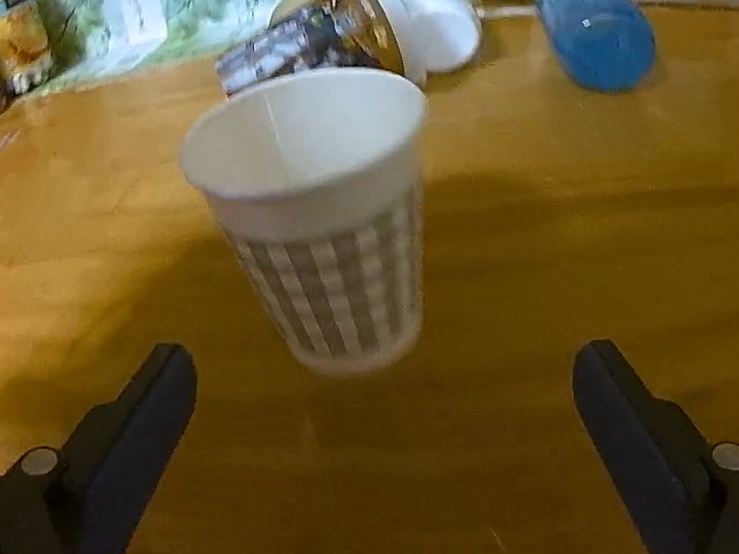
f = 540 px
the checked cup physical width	6 cm
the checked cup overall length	10 cm
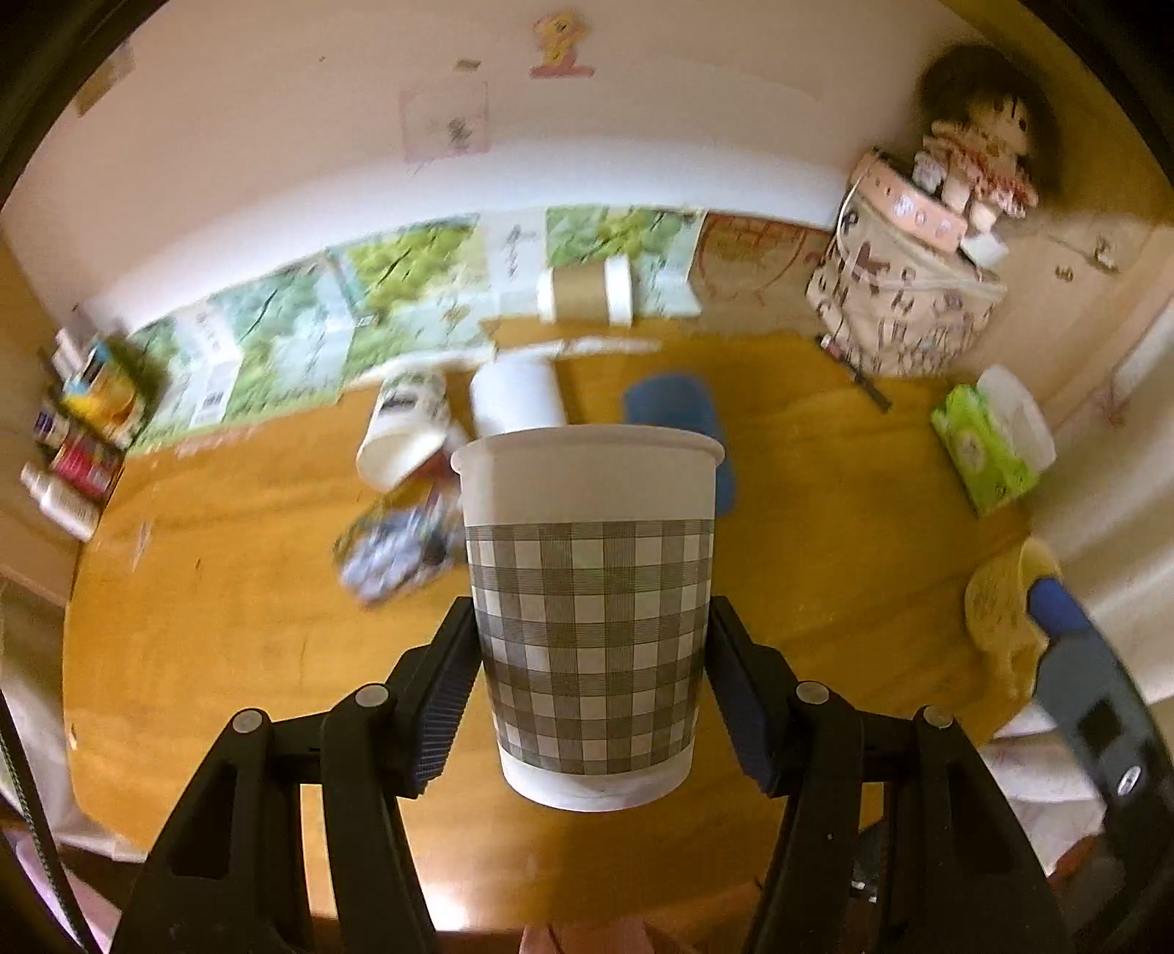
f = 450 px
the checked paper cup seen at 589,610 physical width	5 cm
